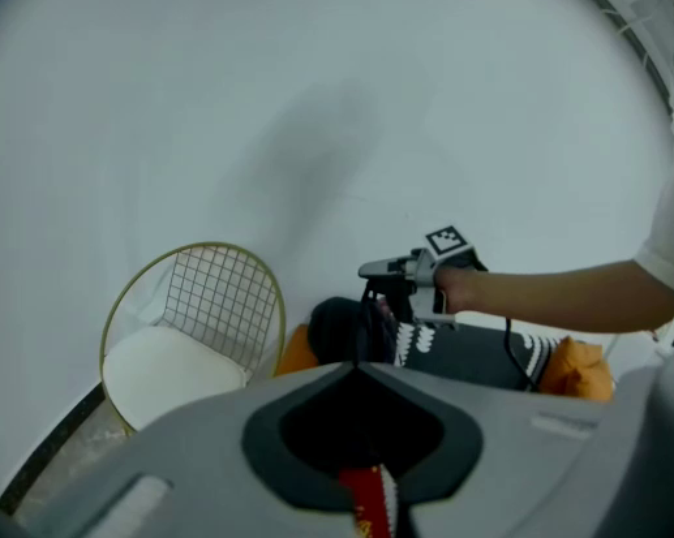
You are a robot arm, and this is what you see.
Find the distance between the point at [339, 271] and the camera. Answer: Around 545 millimetres
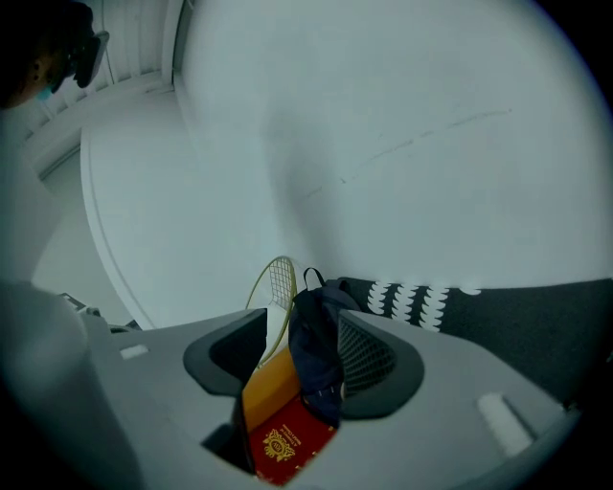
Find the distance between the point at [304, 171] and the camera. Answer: Around 410 millimetres
